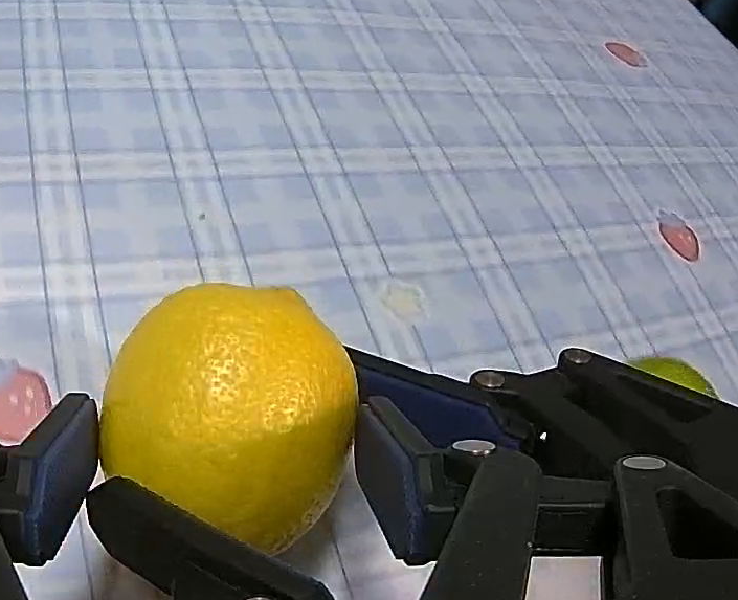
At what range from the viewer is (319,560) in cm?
20.5

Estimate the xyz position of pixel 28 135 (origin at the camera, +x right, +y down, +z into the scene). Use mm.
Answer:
(-122, -59, 259)

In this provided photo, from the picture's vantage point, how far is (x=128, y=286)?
23.7cm

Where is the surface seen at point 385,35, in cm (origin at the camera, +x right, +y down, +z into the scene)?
(1.1, -13.3, 38.0)

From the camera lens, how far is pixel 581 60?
43.3 centimetres

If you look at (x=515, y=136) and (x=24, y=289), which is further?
(x=515, y=136)

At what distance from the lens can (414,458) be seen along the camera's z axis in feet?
0.371

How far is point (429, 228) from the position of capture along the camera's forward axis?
11.85 inches

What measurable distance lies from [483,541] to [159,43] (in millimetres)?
291

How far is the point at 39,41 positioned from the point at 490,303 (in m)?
0.211

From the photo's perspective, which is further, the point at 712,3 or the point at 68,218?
the point at 712,3

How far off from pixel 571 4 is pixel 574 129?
5.94 inches

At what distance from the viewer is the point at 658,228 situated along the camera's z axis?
1.161 feet

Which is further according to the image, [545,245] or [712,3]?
[712,3]

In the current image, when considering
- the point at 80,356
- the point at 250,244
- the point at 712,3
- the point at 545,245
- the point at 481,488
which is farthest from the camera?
the point at 712,3

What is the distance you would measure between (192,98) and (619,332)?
0.195 metres

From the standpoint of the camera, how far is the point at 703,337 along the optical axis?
12.54 inches

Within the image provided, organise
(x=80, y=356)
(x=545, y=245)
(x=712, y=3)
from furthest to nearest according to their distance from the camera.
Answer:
(x=712, y=3) → (x=545, y=245) → (x=80, y=356)

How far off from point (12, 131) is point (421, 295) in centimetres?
16.0

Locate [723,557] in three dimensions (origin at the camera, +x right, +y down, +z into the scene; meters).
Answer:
(0.043, 0.031, 0.084)

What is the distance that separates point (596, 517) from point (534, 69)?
348mm

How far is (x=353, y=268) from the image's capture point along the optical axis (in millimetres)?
273

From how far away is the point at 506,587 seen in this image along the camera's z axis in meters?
0.073
